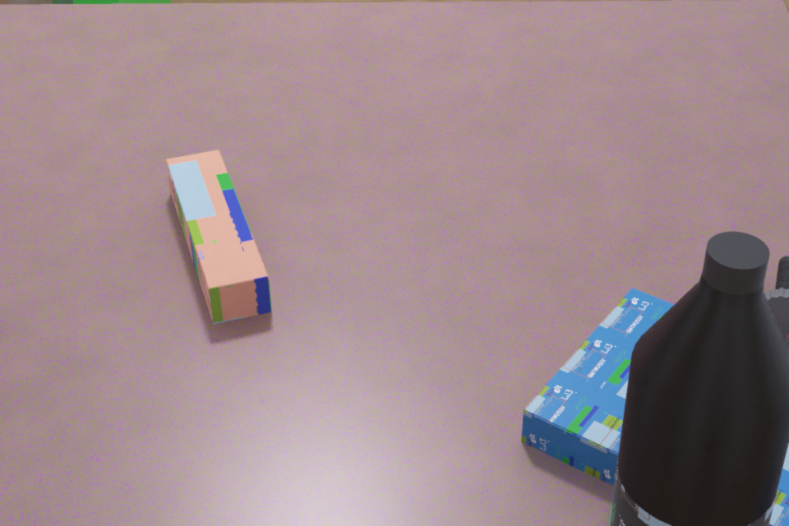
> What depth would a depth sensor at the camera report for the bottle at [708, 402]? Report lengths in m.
about 0.665 m
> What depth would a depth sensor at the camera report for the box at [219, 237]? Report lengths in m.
about 1.115 m
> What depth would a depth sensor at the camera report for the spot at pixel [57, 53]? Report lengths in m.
about 1.437 m
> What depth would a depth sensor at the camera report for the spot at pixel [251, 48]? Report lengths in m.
about 1.442 m
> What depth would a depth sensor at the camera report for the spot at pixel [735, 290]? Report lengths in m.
about 0.647 m
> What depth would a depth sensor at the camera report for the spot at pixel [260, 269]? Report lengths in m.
about 1.081 m
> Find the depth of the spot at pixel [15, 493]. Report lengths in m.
about 0.947 m
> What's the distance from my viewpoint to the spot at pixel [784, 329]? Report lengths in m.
about 1.066 m
